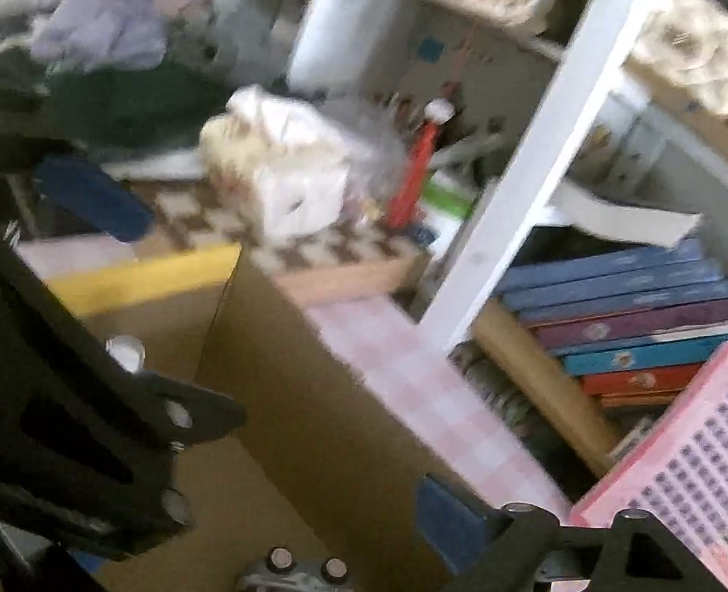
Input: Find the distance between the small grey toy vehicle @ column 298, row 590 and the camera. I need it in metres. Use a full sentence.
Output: The small grey toy vehicle @ column 298, row 590 appears at a camera distance of 0.223 m.
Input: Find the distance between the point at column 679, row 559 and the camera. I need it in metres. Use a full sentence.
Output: The point at column 679, row 559 appears at a camera distance of 0.069 m.
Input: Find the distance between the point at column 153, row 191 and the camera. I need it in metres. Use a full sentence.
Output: The point at column 153, row 191 appears at a camera distance of 0.444 m.
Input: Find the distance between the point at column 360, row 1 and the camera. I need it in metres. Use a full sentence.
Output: The point at column 360, row 1 appears at a camera distance of 0.699 m.
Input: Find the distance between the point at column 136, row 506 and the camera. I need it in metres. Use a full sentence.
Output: The point at column 136, row 506 appears at a camera distance of 0.079 m.
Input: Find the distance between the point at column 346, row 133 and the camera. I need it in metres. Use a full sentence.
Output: The point at column 346, row 133 appears at a camera distance of 0.558 m.
